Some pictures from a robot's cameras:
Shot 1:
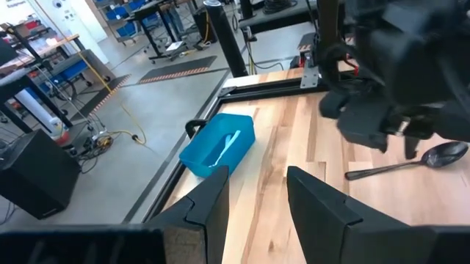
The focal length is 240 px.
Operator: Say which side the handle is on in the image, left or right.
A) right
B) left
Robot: A)
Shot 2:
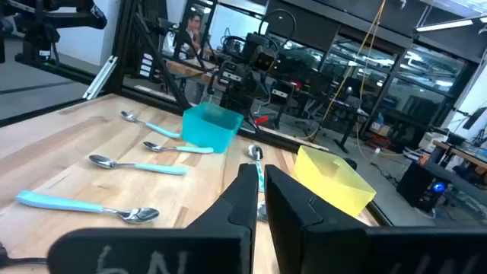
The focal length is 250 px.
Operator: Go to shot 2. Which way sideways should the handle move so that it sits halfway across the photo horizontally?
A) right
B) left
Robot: A)
